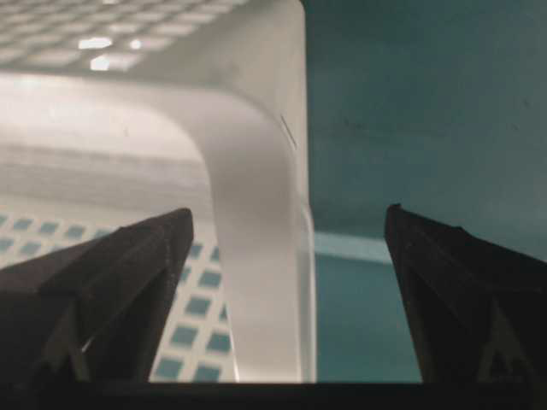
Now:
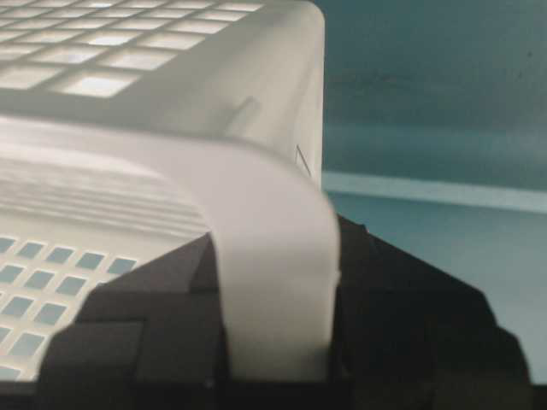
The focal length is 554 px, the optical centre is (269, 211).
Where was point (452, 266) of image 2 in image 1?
hidden
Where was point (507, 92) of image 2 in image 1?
[477, 150]
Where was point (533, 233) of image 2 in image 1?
hidden
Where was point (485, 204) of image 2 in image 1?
hidden
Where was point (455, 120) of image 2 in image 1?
[421, 179]
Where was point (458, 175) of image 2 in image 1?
hidden
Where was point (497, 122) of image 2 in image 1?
[468, 182]
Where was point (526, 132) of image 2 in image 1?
[501, 194]
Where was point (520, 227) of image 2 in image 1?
hidden
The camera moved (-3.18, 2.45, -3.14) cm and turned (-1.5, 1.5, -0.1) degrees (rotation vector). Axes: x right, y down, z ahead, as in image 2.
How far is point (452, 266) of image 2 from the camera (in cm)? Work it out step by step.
Match in image 1: hidden, so can't triangulate
Depth by eye: about 33.5 cm
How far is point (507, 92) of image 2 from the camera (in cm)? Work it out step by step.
Match in image 1: (477, 150)
Lens distortion: small
With the camera's turn undone = (477, 150) rotated by (1.5, -1.5, 0.1) degrees = (461, 136)
Parallax in x = 461 - 507 = -46 px
Pixels from centre = 461 - 269 = 192 px
Depth = (focal length * move right - pixels from centre * move ahead) / parallax = (554 * (-3.18) - 192 * (-3.14)) / (-46) = (-1761.72 - (-602.88)) / (-46) = -1158.84 / (-46) = 25.2 cm
